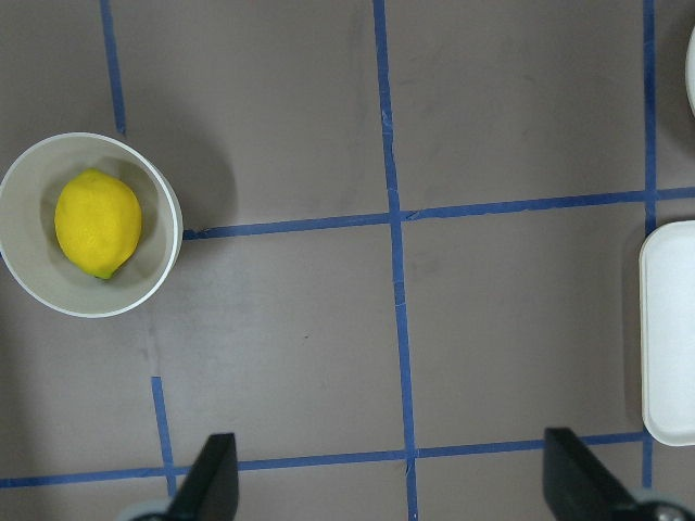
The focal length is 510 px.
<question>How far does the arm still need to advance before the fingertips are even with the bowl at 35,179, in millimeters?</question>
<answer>279 mm</answer>
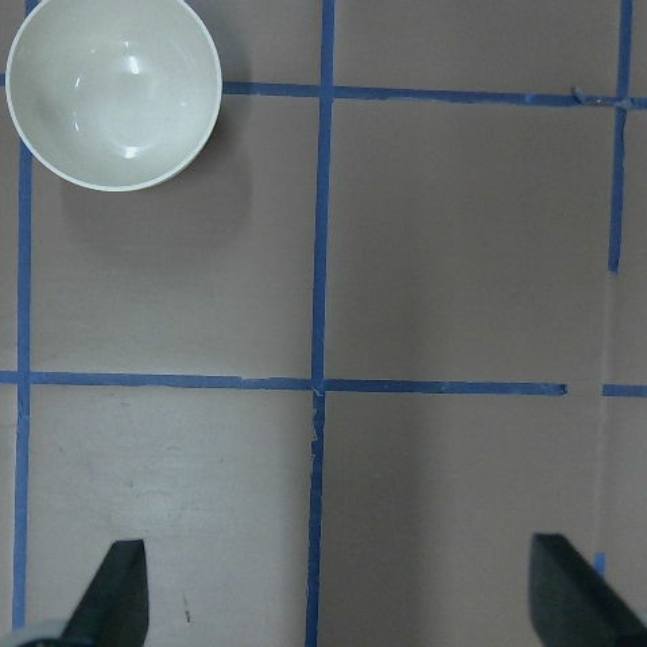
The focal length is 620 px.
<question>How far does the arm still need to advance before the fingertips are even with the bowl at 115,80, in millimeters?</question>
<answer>362 mm</answer>
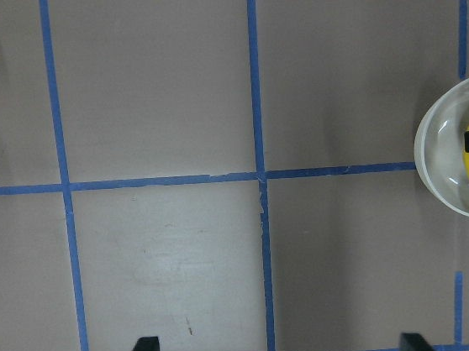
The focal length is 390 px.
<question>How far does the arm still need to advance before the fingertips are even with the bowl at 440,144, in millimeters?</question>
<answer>323 mm</answer>
